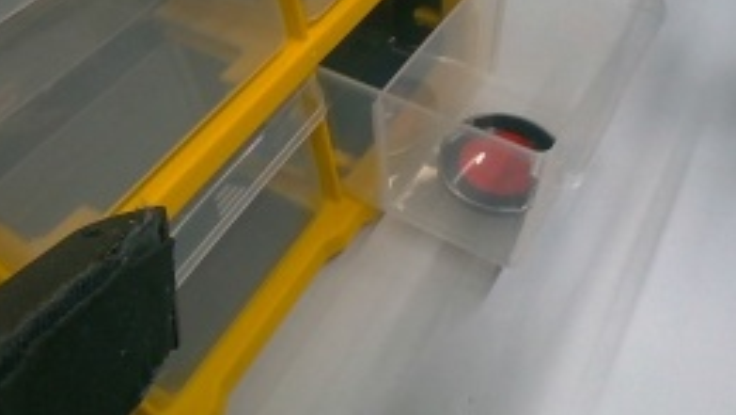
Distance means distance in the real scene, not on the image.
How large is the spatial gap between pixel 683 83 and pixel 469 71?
0.148m

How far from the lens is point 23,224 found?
16.2cm

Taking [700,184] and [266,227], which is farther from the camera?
[700,184]

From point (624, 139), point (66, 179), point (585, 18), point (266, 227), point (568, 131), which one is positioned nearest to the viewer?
point (66, 179)

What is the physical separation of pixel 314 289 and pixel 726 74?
0.283 m

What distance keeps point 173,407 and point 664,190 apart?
258 millimetres

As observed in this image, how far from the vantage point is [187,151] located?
0.199m

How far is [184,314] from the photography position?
0.234m

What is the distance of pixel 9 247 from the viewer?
0.161m

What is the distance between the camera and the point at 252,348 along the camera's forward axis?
26.6 cm

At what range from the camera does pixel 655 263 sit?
0.952 feet

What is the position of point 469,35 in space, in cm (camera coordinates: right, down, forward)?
(4.9, -8.3, 28.9)

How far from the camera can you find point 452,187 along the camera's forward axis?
249mm

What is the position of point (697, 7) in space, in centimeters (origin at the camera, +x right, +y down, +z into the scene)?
(22.9, -13.9, 40.2)

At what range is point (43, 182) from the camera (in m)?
0.163

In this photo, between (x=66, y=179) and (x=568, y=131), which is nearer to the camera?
(x=66, y=179)

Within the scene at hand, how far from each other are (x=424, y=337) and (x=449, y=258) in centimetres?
4.4
